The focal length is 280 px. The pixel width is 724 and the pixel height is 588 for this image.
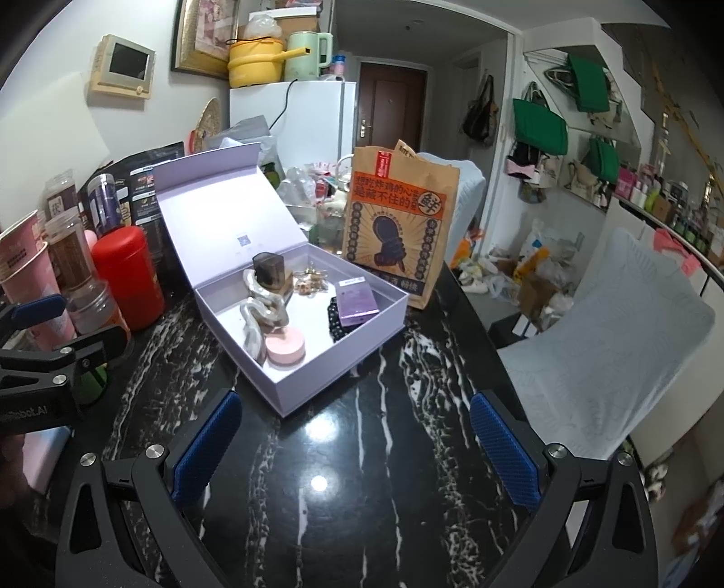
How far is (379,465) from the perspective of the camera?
24.4 centimetres

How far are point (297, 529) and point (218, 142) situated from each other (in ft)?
2.627

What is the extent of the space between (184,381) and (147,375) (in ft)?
0.217

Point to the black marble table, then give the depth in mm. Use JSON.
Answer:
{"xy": [385, 498], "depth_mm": 216}

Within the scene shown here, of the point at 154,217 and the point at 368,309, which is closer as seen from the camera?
the point at 368,309

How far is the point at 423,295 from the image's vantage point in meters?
0.431

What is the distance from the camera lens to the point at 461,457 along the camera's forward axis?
0.250 m

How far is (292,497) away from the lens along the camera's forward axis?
21.0cm

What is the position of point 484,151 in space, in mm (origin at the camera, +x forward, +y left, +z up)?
(1811, -1027, 1263)

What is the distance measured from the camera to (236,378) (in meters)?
0.315

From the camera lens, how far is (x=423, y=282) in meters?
0.419

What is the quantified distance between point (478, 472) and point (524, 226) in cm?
217.8

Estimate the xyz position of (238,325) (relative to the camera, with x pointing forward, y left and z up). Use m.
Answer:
(0.384, 0.174, -0.025)

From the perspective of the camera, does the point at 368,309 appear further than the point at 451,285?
No

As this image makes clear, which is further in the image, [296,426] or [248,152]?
[248,152]

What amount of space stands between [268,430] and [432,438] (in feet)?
0.578

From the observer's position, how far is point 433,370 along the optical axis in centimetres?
34.7

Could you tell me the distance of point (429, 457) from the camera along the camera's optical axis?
25.1 centimetres
